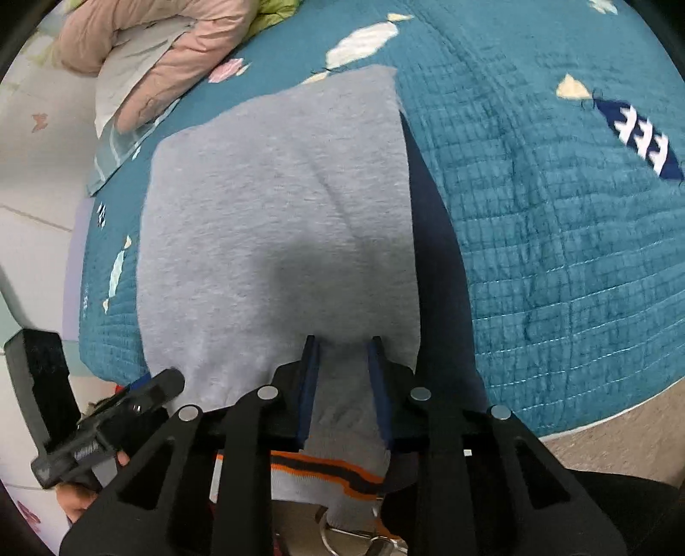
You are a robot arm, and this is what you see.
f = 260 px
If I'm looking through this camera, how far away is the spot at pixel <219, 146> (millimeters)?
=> Estimated at 167 mm.
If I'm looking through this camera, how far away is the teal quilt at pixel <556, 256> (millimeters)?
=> Estimated at 107 mm.
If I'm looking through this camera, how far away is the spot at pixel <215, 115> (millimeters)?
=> Estimated at 277 mm.
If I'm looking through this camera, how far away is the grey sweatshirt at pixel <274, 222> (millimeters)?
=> Estimated at 145 mm.
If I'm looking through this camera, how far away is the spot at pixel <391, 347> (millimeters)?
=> Estimated at 118 mm.
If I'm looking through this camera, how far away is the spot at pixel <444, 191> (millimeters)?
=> Estimated at 140 mm.
